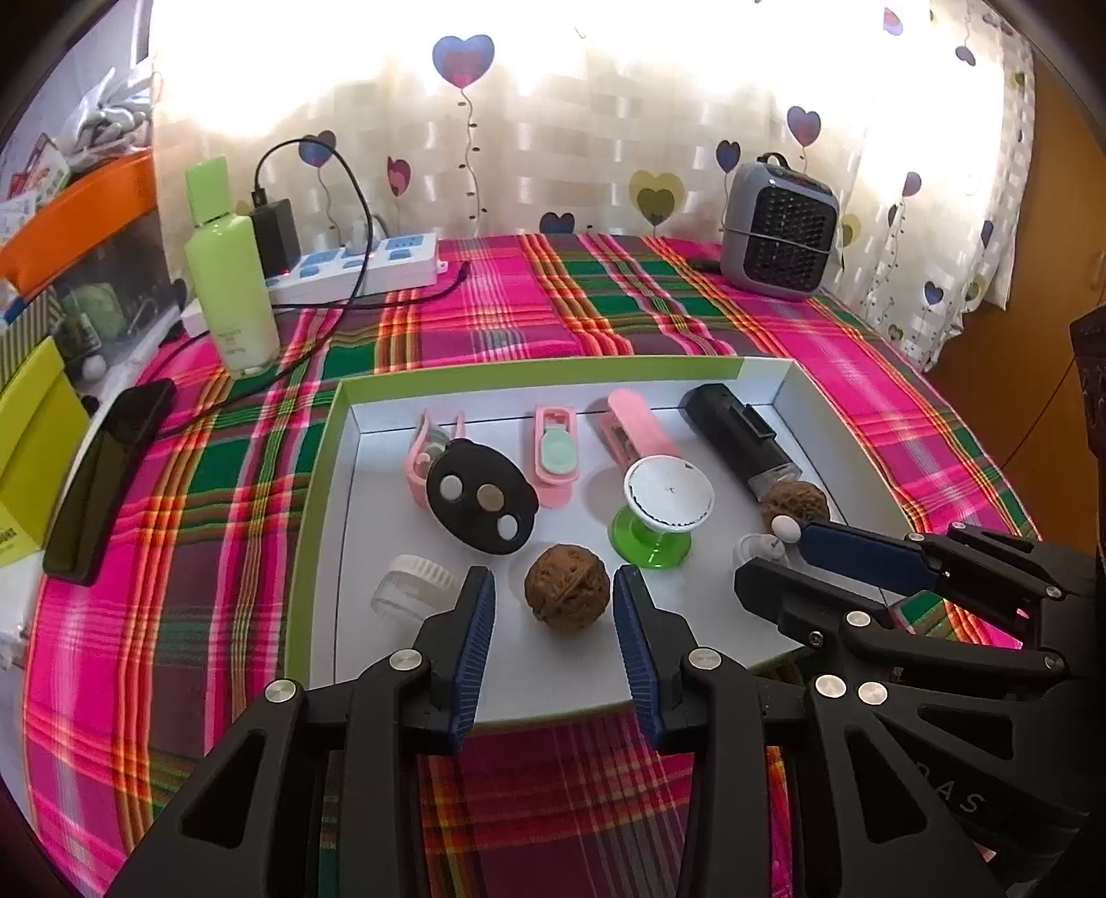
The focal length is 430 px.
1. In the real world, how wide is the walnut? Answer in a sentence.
I'd say 2.9 cm.
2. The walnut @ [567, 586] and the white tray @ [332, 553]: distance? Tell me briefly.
Looks like 8.9 cm.
